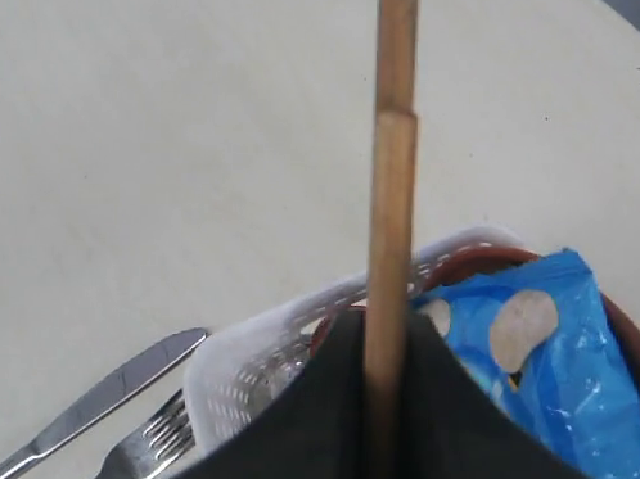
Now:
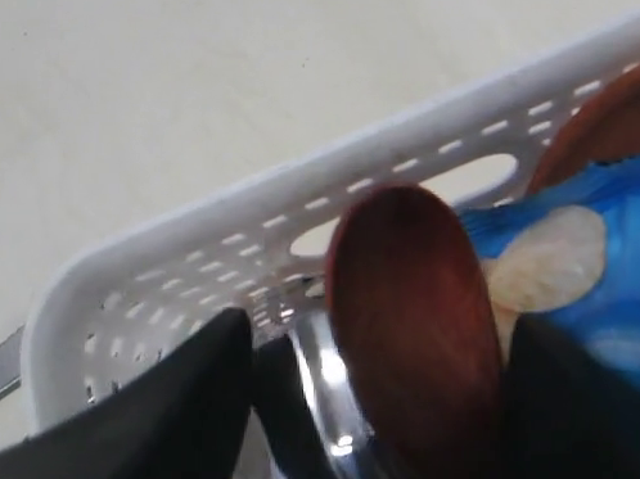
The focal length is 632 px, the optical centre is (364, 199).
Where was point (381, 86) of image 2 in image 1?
[335, 224]
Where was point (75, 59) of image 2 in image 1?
[127, 198]
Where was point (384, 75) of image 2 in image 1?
[338, 217]
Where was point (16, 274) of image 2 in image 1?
[93, 344]
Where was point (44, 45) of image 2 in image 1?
[103, 187]
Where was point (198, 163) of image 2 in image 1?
[219, 271]
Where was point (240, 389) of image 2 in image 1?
on the gripper
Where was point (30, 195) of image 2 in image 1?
[100, 291]
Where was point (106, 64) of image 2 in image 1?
[150, 202]
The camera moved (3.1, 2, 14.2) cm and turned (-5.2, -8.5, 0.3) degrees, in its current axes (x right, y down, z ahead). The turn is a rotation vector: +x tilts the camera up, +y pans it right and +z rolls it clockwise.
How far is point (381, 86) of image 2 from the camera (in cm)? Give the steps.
Same point in image 1: (335, 224)
Lens distortion: small
With the camera's turn undone = (335, 224) rotated by (5.2, 8.5, -0.3) degrees = (429, 166)
Disparity in y = 166 - 86 = 80 px
Pixels from centre = 166 - 199 = -33 px
Depth = (focal length * move down - pixels from centre * move ahead) / disparity = (632 * 2 - (-33) * 14.2) / 80 = (1264 - (-468.6)) / 80 = 1732.6 / 80 = 21.7 cm
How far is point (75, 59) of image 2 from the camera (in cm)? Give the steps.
Same point in image 1: (127, 198)
Lens distortion: small
With the camera's turn undone = (127, 198) rotated by (5.2, 8.5, -0.3) degrees = (228, 143)
Disparity in x = 228 - 75 = 153 px
Pixels from centre = 228 - 364 = -136 px
Depth = (focal length * move right - pixels from centre * move ahead) / disparity = (632 * 3.1 - (-136) * 14.2) / 153 = (1959.2 - (-1931.2)) / 153 = 3890.4 / 153 = 25.4 cm
